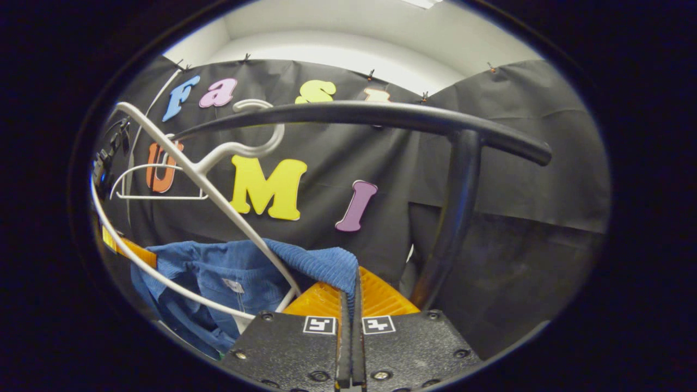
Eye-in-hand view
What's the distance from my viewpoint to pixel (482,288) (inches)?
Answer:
Approximately 15.0 in.
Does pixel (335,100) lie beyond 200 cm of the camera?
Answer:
no
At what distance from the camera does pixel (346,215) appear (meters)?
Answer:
That's 0.807 m.
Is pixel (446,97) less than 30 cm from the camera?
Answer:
no
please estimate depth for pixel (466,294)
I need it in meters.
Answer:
The camera is 0.428 m from pixel (466,294).
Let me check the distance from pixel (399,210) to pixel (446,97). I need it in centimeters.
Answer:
Around 76.4 cm, point to point.
